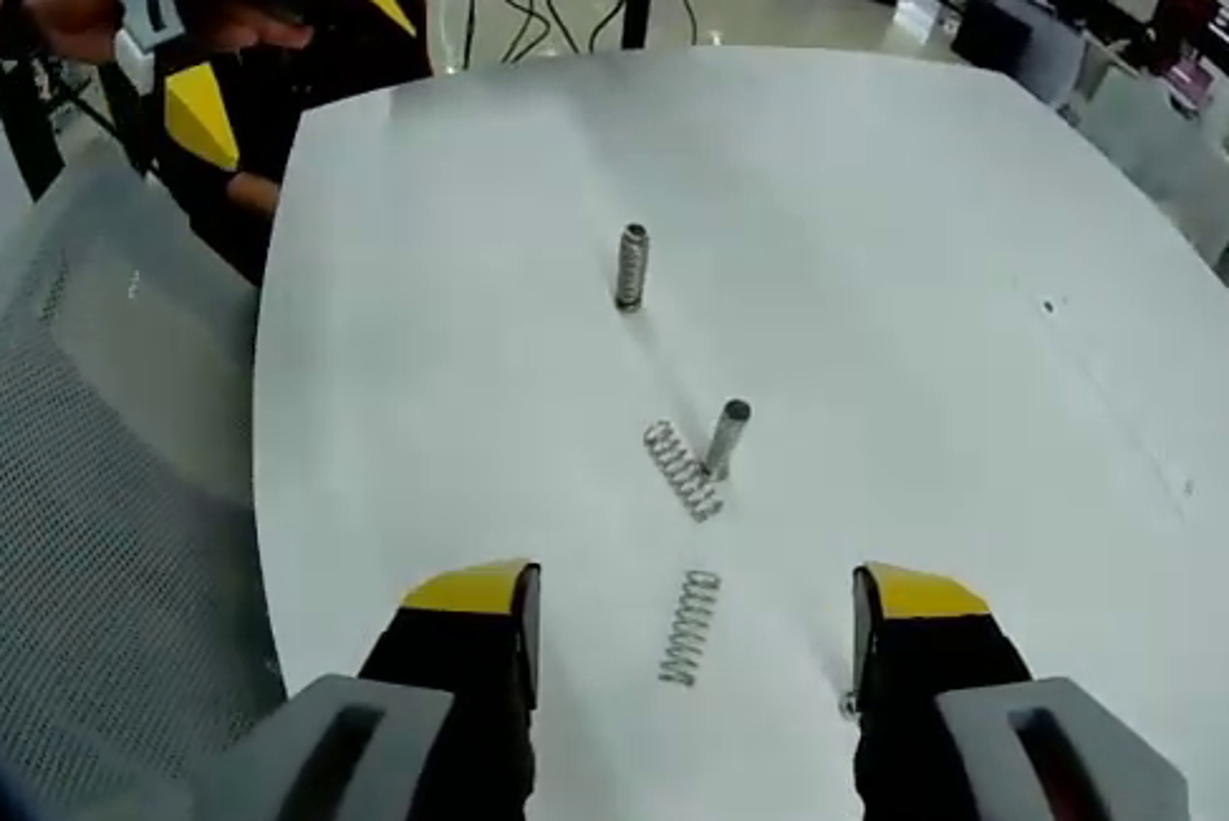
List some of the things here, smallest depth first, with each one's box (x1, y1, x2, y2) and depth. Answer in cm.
- metal pin: [702, 399, 752, 480]; 21.5 cm
- metal spring: [659, 571, 722, 687]; 22.0 cm
- metal spring: [644, 419, 724, 523]; 26.7 cm
- metal pin: [616, 222, 649, 313]; 27.4 cm

